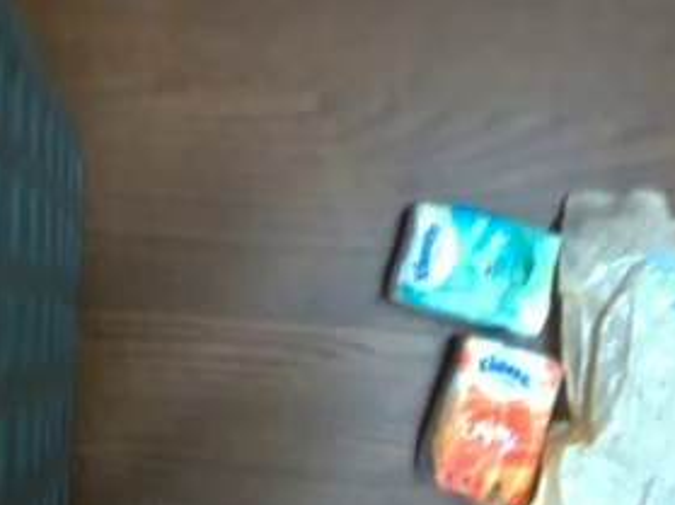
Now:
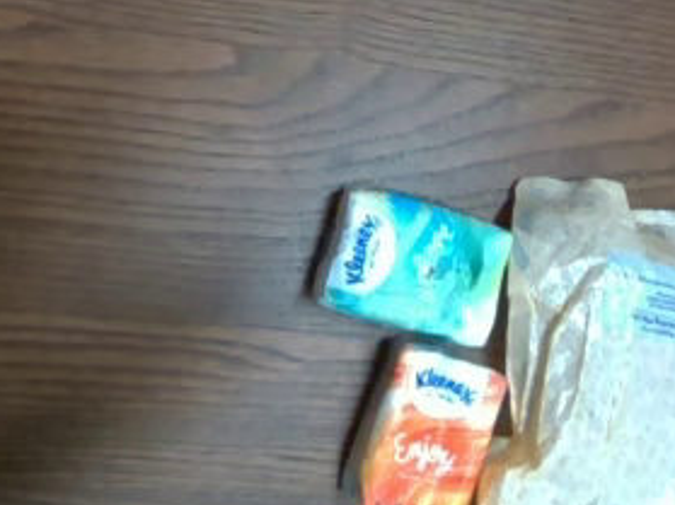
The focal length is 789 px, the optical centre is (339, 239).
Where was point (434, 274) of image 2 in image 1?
[491, 272]
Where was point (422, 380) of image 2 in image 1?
[484, 366]
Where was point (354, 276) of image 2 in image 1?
[420, 275]
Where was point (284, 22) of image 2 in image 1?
[360, 72]
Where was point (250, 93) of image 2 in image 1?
[333, 130]
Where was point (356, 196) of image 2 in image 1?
[422, 209]
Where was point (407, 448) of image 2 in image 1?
[473, 425]
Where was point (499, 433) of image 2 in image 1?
[558, 416]
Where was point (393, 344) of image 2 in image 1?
[460, 338]
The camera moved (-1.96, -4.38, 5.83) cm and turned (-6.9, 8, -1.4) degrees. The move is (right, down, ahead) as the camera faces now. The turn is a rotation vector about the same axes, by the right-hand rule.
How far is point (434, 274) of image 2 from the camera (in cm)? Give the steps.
Same point in image 1: (491, 272)
Lens distortion: small
Corrected for the turn = (491, 272) rotated by (6.9, -8, 1.4) degrees = (379, 179)
Parallax in y = 179 - 274 = -95 px
Pixels from centre = 179 - 239 = -60 px
Depth = (focal length * move down - pixels from centre * move ahead) / parallax = (789 * (-4.38) - (-60) * 5.83) / (-95) = (-3455.82 - (-349.8)) / (-95) = -3106.02 / (-95) = 32.7 cm
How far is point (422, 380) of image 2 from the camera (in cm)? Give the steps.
Same point in image 1: (484, 366)
Lens distortion: small
Corrected for the turn = (484, 366) rotated by (6.9, -8, 1.4) degrees = (369, 271)
Parallax in y = 271 - 380 = -109 px
Pixels from centre = 271 - 239 = 32 px
Depth = (focal length * move down - pixels from centre * move ahead) / parallax = (789 * (-4.38) - 32 * 5.83) / (-109) = (-3455.82 - 186.56) / (-109) = -3642.38 / (-109) = 33.4 cm
